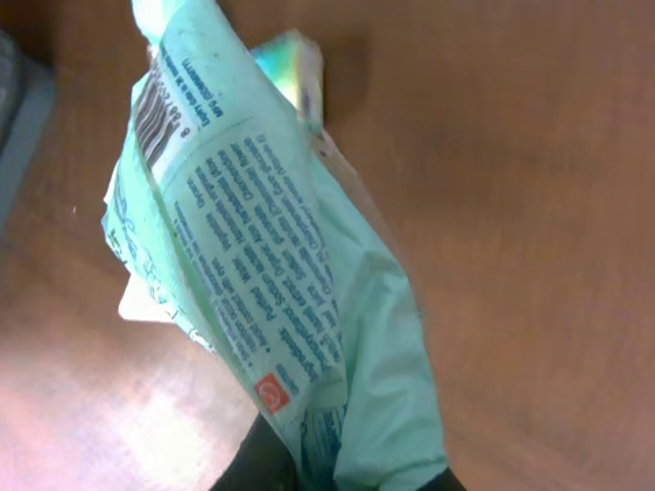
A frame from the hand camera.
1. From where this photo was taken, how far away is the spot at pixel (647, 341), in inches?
6.8 in.
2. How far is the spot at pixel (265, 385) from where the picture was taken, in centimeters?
It's roughly 7.2 cm from the lens.
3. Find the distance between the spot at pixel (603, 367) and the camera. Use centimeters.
I'd estimate 17.8 cm.
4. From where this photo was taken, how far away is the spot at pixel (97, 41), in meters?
I'd estimate 0.431 m.
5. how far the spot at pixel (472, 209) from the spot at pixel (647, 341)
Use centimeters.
About 9.0 cm.
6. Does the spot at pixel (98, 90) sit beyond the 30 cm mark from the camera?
Yes
